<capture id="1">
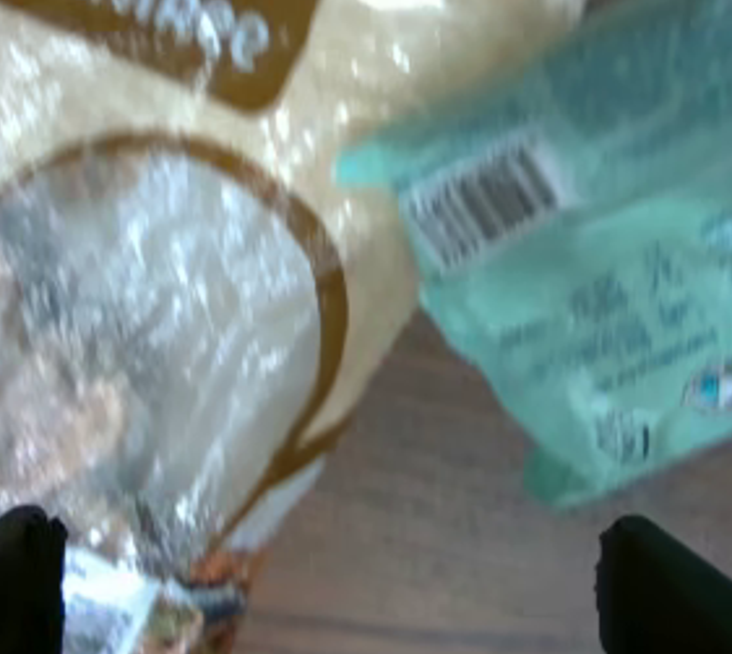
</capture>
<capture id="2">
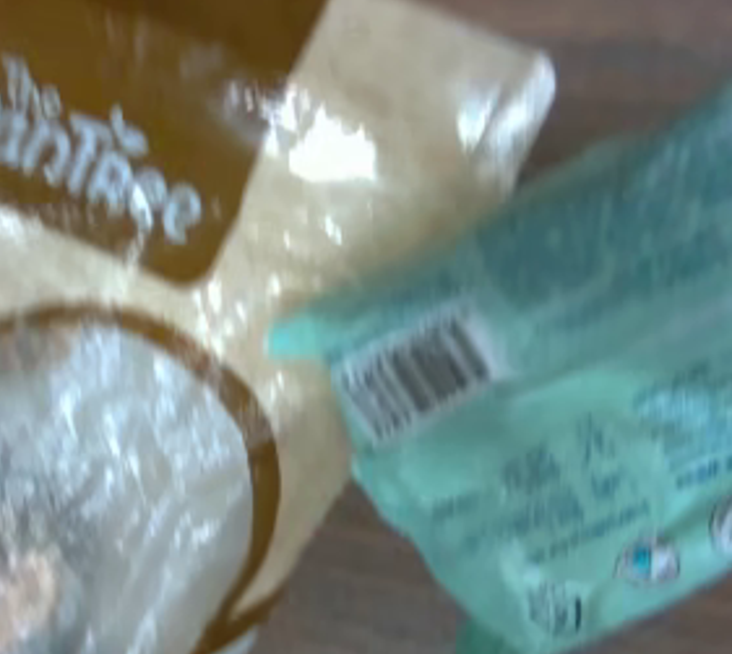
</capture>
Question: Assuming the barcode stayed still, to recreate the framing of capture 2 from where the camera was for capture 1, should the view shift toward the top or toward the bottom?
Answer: toward the top

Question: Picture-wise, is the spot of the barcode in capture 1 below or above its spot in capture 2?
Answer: above

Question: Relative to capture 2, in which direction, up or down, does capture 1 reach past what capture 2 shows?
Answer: down

